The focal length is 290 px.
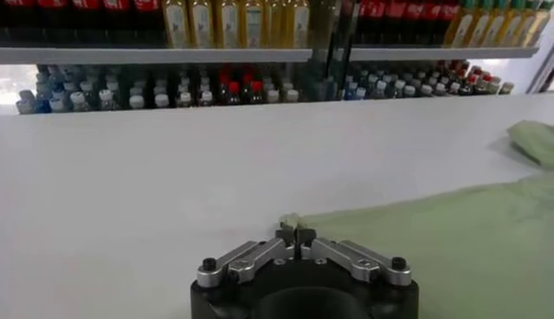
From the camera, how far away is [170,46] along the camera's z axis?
80.4 centimetres

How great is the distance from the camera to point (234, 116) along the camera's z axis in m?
0.374

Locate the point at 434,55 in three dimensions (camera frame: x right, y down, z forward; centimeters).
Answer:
(57.3, -38.4, 102.8)

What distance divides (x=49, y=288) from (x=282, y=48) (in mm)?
843

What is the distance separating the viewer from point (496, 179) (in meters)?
0.314

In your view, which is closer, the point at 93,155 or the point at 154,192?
the point at 154,192

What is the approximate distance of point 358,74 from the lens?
1161 mm

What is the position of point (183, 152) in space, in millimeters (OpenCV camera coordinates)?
(-103, -9, 308)

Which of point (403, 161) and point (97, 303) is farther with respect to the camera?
point (403, 161)

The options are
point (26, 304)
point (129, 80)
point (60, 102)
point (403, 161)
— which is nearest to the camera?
point (26, 304)

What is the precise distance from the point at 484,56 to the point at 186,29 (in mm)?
1105

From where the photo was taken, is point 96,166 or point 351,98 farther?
point 351,98

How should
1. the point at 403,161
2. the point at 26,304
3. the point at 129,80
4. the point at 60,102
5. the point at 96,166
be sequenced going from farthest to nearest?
1. the point at 129,80
2. the point at 60,102
3. the point at 403,161
4. the point at 96,166
5. the point at 26,304

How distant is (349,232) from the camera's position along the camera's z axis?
0.237 metres

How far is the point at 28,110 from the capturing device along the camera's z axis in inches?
31.81

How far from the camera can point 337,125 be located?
37.9 centimetres

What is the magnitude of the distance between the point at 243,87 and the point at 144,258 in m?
0.813

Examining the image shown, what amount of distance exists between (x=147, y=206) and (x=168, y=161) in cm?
6.1

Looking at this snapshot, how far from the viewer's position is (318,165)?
0.309 metres

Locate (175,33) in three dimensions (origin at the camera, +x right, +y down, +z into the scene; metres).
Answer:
(-0.288, -0.356, 0.791)

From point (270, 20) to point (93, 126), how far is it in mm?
666

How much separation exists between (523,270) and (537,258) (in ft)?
0.076

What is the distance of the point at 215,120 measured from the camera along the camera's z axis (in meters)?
0.362
